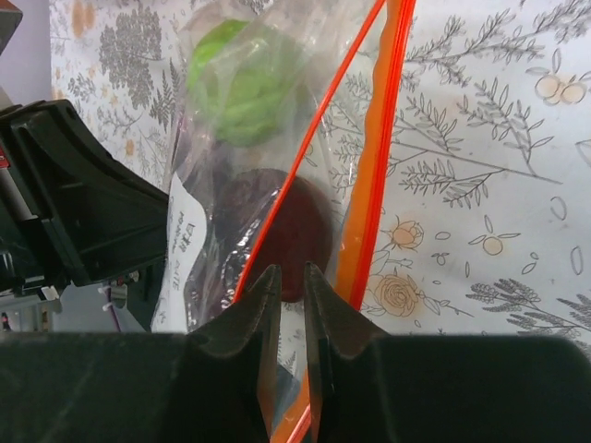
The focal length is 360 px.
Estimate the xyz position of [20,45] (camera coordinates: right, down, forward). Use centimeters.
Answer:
(-44.5, -29.1, 58.1)

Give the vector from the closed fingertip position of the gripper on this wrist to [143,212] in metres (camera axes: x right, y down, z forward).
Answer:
(-0.089, -0.027, 0.066)

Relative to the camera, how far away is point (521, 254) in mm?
176

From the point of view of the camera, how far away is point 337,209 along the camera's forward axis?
0.24 metres

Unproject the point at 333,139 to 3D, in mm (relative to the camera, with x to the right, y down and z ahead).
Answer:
(25, -56, 239)

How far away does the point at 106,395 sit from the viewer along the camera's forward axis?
30mm

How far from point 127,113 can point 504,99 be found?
1.307 feet

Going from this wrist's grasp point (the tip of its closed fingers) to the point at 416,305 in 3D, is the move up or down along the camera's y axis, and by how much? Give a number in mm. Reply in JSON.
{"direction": "down", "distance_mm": 29}

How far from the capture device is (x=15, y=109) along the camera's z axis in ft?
0.64

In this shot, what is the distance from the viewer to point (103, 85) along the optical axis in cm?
45.9

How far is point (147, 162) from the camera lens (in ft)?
1.34

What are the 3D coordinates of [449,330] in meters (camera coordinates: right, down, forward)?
(0.087, 0.060, 0.205)

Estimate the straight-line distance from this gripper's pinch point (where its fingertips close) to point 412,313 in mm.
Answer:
106

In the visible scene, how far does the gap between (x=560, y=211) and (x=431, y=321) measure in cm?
8.9

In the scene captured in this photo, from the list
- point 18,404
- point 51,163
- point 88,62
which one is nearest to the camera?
point 18,404

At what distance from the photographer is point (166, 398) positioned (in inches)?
1.26

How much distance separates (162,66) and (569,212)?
0.36m

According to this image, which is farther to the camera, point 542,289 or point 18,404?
point 542,289

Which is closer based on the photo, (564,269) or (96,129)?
(564,269)

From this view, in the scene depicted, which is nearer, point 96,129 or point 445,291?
point 445,291

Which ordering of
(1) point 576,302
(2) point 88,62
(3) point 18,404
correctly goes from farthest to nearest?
1. (2) point 88,62
2. (1) point 576,302
3. (3) point 18,404

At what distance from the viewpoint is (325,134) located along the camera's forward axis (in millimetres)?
243

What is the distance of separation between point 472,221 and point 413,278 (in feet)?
0.16

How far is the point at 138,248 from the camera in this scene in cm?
22.6

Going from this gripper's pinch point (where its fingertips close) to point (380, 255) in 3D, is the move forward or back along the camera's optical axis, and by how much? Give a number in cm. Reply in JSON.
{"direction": "forward", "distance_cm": 7.8}

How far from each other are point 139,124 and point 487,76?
36.0 cm

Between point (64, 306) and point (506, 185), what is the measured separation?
0.82 metres
